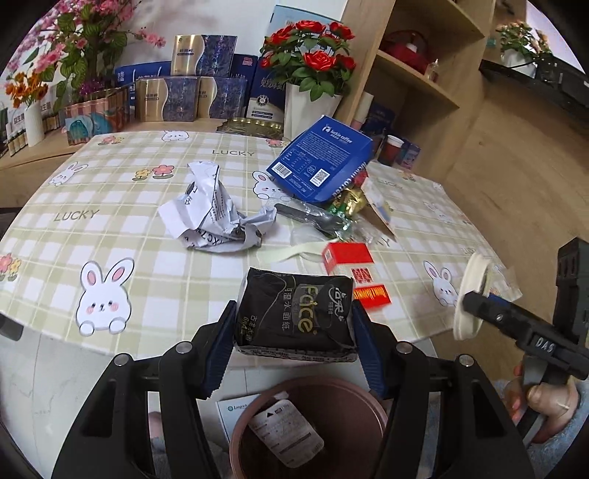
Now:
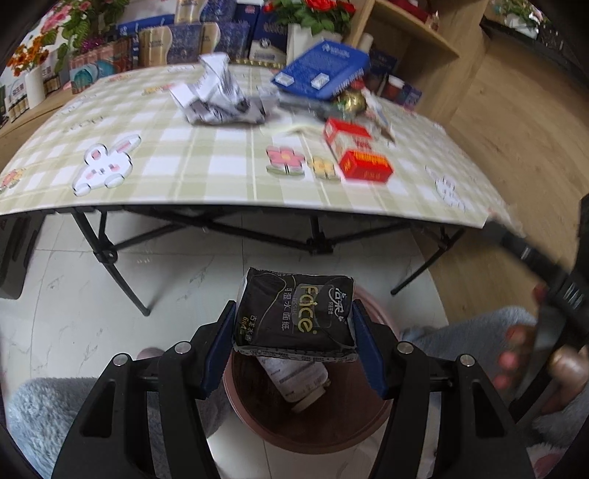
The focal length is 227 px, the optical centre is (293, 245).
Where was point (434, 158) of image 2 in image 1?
[433, 242]
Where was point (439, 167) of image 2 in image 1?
[438, 254]
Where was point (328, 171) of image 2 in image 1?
hidden
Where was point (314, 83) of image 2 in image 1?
[313, 179]
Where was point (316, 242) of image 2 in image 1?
hidden
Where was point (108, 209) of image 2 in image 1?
hidden
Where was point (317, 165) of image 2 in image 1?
hidden
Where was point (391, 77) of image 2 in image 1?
[390, 138]
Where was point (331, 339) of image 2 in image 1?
on the gripper
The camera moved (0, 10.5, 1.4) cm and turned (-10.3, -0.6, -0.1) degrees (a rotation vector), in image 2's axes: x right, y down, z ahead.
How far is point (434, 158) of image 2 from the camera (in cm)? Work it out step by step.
Same point in image 1: (433, 242)
Lens distortion: too large to triangulate
Depth by eye ≈ 38.6 cm
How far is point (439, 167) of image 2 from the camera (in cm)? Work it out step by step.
Same point in image 1: (438, 254)
Lens distortion: too large to triangulate
Depth by eye ≈ 36.5 cm
